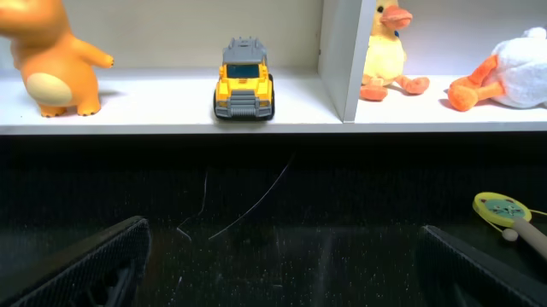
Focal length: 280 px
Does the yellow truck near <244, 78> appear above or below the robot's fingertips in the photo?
above

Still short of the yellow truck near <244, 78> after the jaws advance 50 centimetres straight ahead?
no

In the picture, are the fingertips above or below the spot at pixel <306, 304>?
above

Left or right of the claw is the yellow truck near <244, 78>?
left

